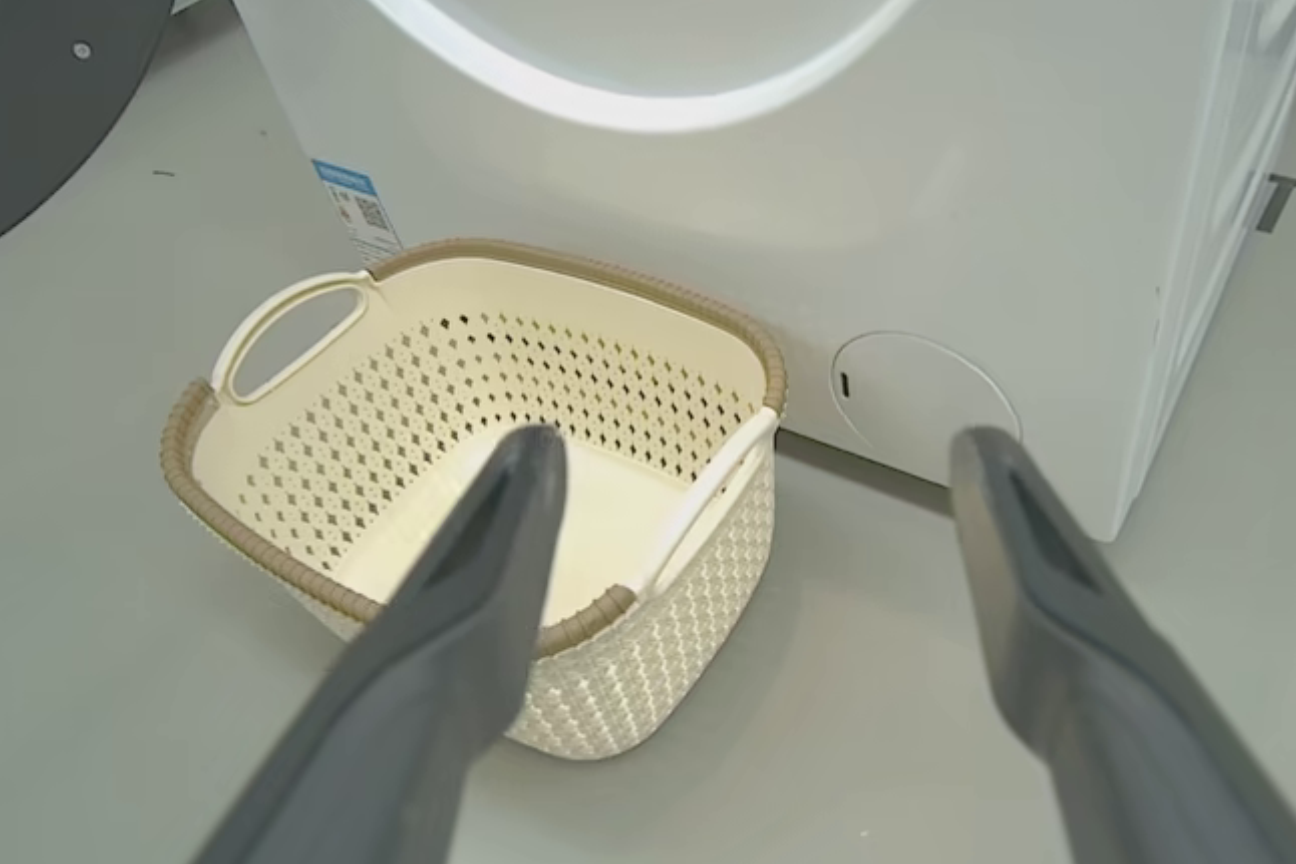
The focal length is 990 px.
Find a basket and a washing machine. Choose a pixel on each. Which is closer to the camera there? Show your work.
Basket: pixel (189, 450), depth ≈ 48.0 cm
Washing machine: pixel (841, 109), depth ≈ 43.5 cm
Compare the depths: 43.5 < 48.0
Closer: washing machine
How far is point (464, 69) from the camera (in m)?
0.54
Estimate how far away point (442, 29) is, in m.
0.55
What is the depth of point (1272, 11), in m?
0.42
